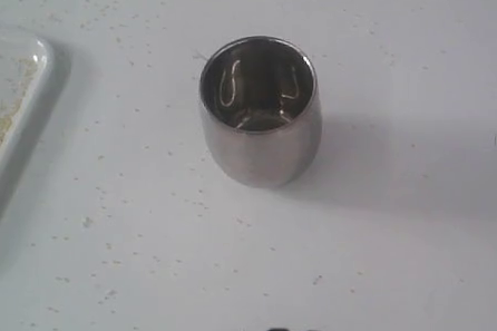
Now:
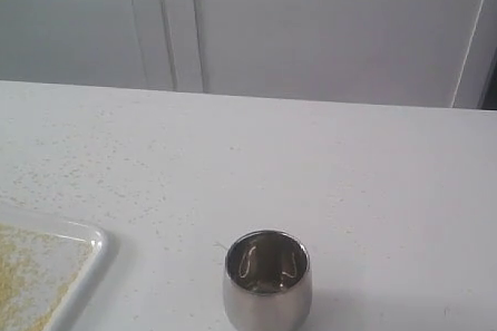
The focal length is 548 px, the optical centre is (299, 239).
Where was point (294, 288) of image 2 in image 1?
[297, 120]
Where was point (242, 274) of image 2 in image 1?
[226, 102]
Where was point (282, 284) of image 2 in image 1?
[282, 111]
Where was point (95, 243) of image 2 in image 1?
[38, 58]
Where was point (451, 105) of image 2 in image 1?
out of view
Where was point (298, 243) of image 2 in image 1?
[298, 53]
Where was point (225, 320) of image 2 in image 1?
[212, 158]
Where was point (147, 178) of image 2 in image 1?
out of view
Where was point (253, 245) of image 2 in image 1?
[236, 59]
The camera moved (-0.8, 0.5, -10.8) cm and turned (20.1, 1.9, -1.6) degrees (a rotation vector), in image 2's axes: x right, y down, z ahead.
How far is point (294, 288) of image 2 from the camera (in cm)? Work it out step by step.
Match in image 1: (297, 120)
Lens distortion: small
Corrected for the turn = (297, 120) rotated by (-20.1, -1.9, 1.6) degrees = (279, 314)
Shift in y = 314 - 288 = 26 px
Pixels from centre = 314 - 239 = 75 px
Depth = (focal length * move down - pixels from centre * move ahead) / shift = (548 * 0.5 - 75 * (-10.8)) / 26 = (274 - (-810)) / 26 = 1084 / 26 = 41.7 cm
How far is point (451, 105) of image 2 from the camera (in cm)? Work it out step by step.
Match in image 1: out of view, so can't triangulate
Estimated depth ≈ 112.3 cm
